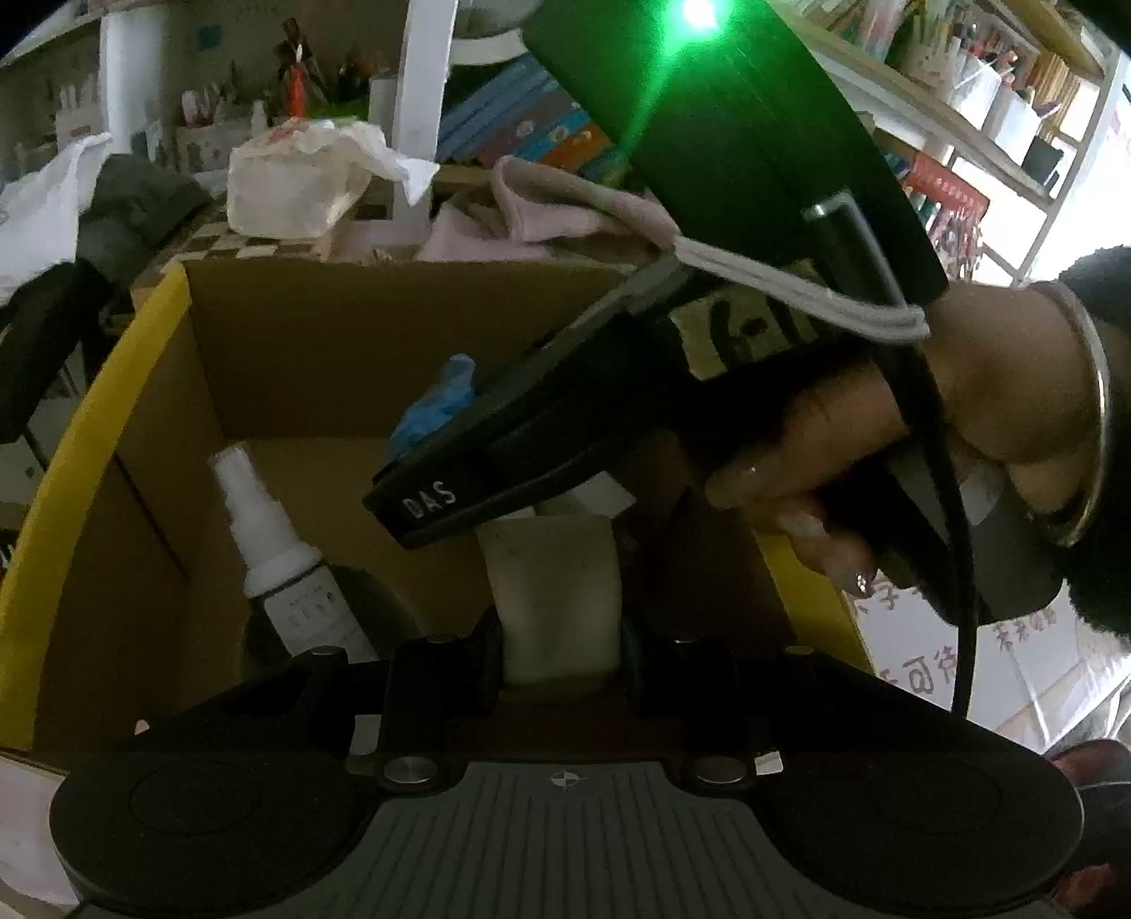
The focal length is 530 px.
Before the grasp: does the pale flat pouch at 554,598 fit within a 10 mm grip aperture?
no

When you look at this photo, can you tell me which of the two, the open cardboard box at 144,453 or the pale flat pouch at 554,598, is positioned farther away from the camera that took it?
the open cardboard box

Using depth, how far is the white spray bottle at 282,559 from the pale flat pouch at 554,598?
10.5 cm

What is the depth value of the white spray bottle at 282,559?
16.0 cm

